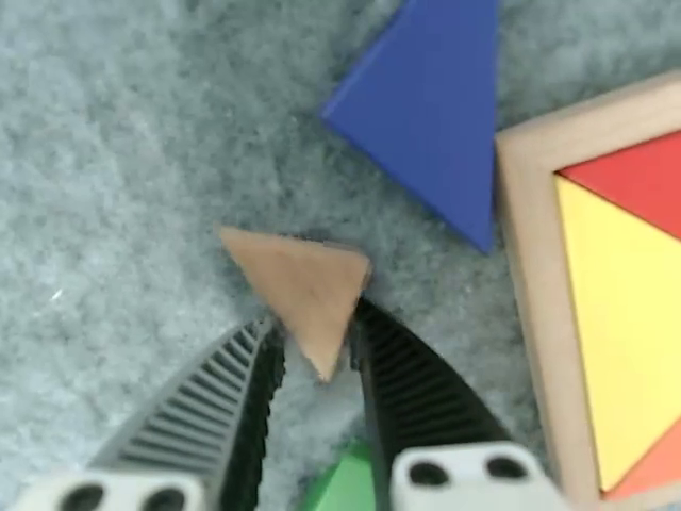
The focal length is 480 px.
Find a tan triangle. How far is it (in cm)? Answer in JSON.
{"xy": [311, 281], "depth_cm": 11.0}
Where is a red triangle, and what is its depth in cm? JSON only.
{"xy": [636, 178], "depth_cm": 10.2}
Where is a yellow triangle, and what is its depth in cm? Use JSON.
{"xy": [625, 263], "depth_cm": 10.9}
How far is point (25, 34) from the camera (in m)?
0.095
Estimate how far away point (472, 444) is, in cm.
8.1
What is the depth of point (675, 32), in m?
0.100
